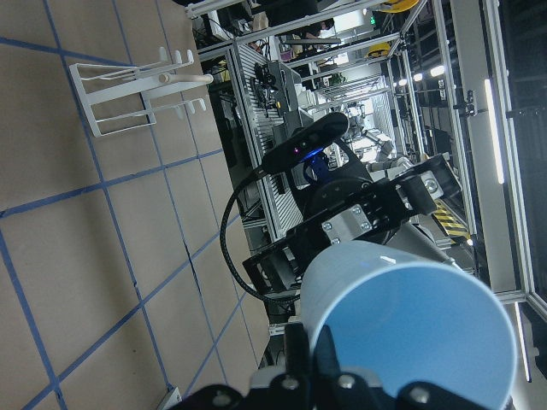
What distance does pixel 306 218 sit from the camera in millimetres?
332

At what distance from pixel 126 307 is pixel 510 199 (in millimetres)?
1555

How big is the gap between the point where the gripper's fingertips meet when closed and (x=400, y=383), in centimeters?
6.6

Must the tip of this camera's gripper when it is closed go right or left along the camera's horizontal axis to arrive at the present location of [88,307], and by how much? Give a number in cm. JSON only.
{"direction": "left", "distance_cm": 31.4}

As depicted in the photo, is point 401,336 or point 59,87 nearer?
point 401,336

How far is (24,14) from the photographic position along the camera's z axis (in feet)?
2.039

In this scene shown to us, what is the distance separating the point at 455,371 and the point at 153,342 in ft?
2.354

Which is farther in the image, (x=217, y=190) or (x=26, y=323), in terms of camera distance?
(x=217, y=190)

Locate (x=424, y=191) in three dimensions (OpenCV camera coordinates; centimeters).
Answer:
(9.5, -1.0, 25.4)

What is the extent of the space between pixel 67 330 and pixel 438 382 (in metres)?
0.565

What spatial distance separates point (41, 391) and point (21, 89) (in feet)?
1.418

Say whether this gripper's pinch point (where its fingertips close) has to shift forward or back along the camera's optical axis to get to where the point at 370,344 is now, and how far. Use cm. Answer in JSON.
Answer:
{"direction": "forward", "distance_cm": 5.9}

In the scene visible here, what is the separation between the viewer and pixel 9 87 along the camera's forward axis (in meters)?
0.569

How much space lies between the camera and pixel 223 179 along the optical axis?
1364 millimetres

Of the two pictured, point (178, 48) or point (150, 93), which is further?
point (178, 48)

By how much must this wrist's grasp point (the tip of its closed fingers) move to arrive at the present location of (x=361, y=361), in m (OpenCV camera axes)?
(0.034, 0.026, 0.053)

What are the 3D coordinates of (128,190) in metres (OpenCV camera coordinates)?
(-0.300, -0.032, 0.807)

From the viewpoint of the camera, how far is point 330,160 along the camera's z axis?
36.6 cm

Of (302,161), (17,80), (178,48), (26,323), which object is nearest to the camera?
(302,161)

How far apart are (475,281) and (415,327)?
52 mm

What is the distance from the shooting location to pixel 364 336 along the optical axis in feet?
0.728

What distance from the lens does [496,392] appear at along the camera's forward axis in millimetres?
160

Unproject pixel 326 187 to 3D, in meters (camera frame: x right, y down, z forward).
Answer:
(0.042, -0.016, 0.323)

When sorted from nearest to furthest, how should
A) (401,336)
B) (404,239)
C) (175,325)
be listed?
(401,336), (404,239), (175,325)

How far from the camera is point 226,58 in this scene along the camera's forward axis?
1960mm

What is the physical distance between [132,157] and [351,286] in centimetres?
79.1

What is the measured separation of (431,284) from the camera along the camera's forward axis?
19.2 cm
